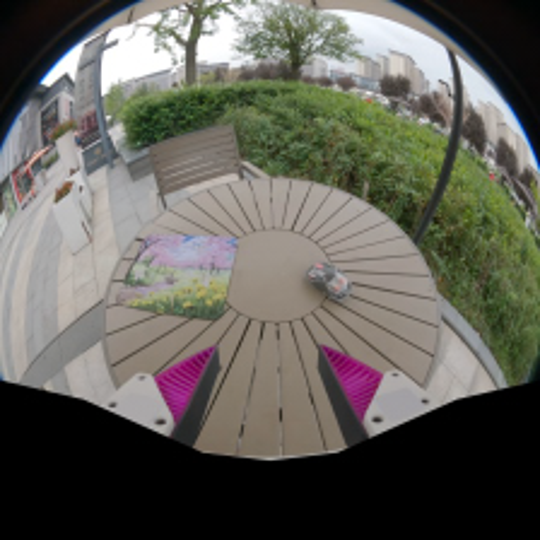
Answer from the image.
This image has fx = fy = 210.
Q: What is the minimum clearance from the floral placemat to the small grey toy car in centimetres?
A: Approx. 15.8cm.
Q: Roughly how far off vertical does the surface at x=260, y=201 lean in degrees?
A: Approx. 90°.
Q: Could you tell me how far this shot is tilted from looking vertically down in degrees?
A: Approx. 39°.
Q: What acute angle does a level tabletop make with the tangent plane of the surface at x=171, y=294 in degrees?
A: Approx. 1°.
